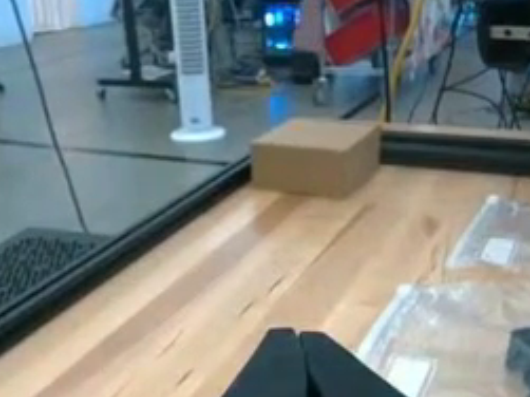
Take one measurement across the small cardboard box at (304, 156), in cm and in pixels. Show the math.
Real span ≈ 13.6 cm
Opposite edges: (251, 153), (378, 162)
Apparent span = √((378 - 251)² + (162 - 153)²) = 127 px
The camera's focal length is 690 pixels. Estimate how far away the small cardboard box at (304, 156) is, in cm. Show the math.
Distance from the camera = focal length · real span / apparent span = 690 · 13.6 / 127 = 73.9 cm
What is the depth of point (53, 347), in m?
0.462
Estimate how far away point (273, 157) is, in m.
0.706
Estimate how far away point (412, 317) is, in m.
0.469
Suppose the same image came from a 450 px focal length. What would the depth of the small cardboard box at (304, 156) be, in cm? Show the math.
Distance from the camera = focal length · real span / apparent span = 450 · 13.6 / 127 = 48.2 cm
